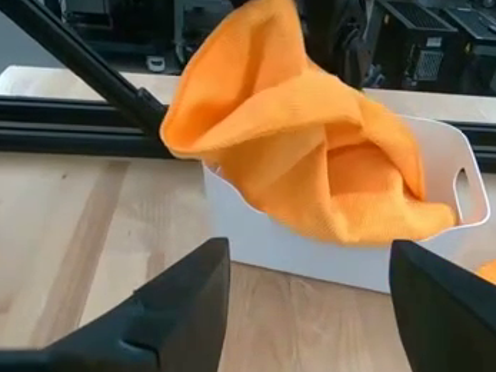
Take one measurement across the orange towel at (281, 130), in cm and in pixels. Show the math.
Actual size ≈ 16.4 cm
Edge pixels: (205, 44), (380, 242)
Size in the image = √((380 − 205)² + (242 − 44)²) = 264 px
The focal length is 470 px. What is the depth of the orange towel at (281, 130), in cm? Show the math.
Depth = focal length × actual size / size in the image = 470 × 16.4 / 264 = 29.2 cm
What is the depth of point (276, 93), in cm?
27.4
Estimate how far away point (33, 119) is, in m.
0.452
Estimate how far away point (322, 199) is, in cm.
28.2
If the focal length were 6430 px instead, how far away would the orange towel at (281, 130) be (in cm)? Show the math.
Depth = focal length × actual size / size in the image = 6430 × 16.4 / 264 = 399.4 cm
